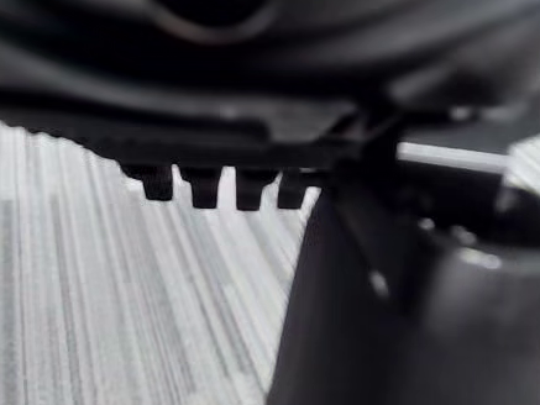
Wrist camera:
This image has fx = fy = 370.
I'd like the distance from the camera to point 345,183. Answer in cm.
6.5
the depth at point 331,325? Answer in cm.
6.3
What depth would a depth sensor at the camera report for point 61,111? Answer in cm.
5.3
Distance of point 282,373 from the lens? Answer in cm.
8.1
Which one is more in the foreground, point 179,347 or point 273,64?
point 273,64
